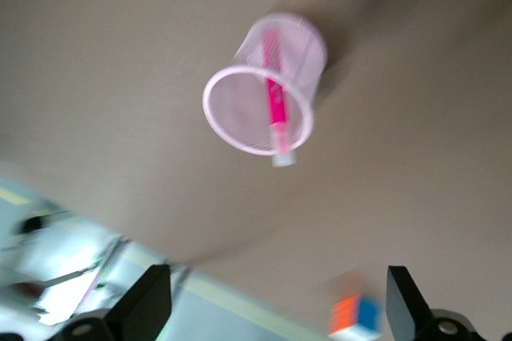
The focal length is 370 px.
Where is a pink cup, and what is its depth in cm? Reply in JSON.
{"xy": [246, 124], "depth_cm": 33.2}
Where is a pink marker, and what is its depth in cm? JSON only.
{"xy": [275, 102], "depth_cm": 30.7}
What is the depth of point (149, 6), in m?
0.351
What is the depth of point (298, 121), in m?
0.320
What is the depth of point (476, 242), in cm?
50.0
